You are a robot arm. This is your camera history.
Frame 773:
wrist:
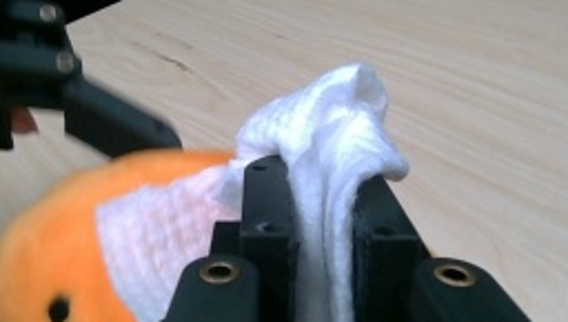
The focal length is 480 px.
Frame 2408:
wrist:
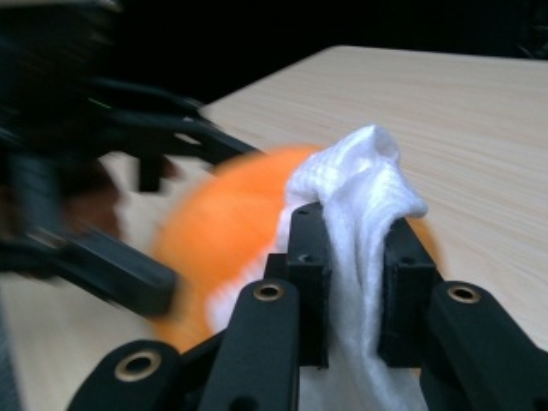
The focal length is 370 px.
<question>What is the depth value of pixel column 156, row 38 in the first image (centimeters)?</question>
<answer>About 44.0 centimetres from the camera.</answer>
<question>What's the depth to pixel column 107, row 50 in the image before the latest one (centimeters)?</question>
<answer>Maybe 43.8 centimetres.</answer>
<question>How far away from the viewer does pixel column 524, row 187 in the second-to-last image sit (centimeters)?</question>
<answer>Close to 24.6 centimetres.</answer>
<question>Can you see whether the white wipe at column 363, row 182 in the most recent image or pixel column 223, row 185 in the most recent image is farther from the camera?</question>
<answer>I think pixel column 223, row 185 in the most recent image.</answer>
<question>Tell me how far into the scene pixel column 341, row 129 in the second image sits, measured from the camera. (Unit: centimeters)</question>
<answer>It's roughly 41.3 centimetres from the lens.</answer>
